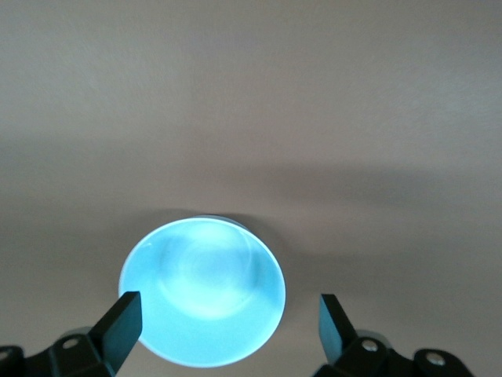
hand lateral shift for the light blue bowl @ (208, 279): 1.1 in left
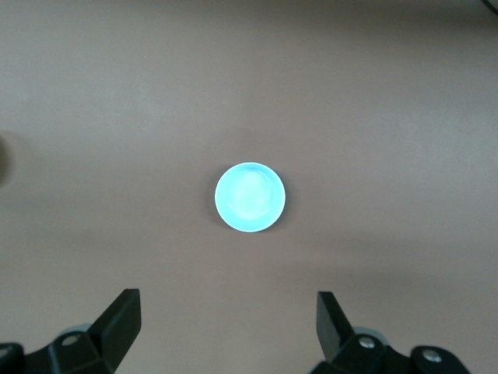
hand lateral shift for the light blue bowl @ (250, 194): 0.5 in right
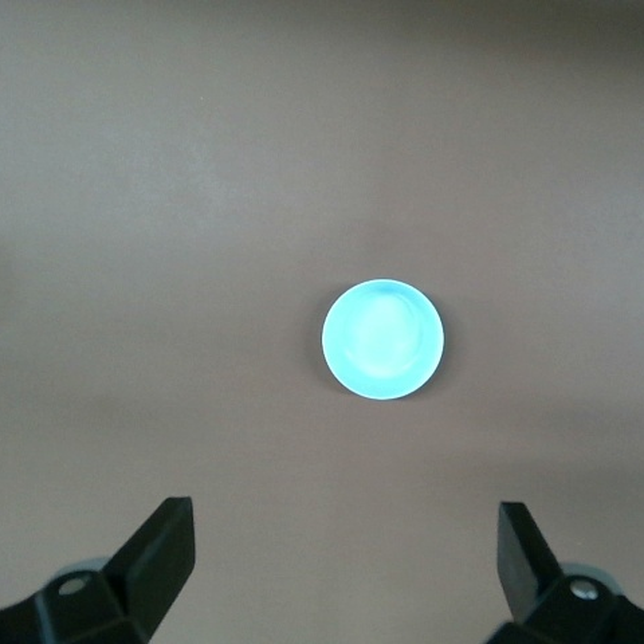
hand lateral shift for the light blue bowl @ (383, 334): 0.5 in right
